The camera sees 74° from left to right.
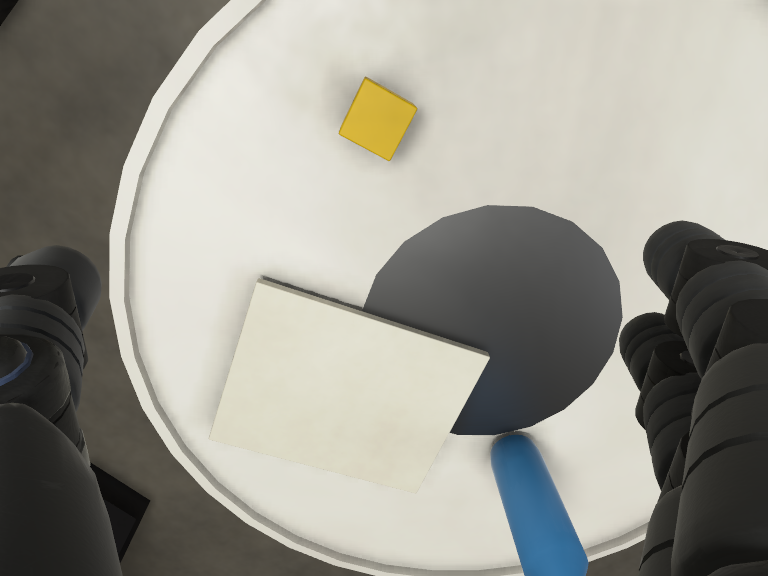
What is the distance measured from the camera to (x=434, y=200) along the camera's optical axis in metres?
0.617

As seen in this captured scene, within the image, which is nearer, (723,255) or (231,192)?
(723,255)

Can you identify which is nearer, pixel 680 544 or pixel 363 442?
pixel 680 544

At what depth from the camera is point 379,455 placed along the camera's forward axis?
742mm

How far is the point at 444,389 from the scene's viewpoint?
697mm

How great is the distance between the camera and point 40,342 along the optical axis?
94mm

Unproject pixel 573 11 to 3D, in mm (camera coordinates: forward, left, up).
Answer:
(537, -200, 292)

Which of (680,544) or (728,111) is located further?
(728,111)

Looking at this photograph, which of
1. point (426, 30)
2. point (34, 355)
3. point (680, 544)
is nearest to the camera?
point (680, 544)

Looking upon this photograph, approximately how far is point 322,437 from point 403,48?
0.514m

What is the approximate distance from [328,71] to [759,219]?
56.1 cm

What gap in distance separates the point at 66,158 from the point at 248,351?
966 mm

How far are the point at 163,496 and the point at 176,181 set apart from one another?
152.5cm

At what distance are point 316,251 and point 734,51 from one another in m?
0.523

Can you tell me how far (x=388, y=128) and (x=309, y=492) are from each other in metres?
0.581

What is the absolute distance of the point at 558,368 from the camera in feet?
2.378

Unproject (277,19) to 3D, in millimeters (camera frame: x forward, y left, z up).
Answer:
(531, 111, 281)

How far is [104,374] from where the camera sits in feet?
5.068

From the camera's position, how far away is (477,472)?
31.55 inches

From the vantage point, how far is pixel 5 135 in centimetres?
125.1

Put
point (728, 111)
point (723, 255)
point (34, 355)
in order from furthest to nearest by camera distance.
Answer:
point (728, 111), point (723, 255), point (34, 355)

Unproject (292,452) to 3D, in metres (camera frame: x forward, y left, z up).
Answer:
(0.734, 0.132, -0.237)

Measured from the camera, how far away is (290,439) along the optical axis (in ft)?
2.376
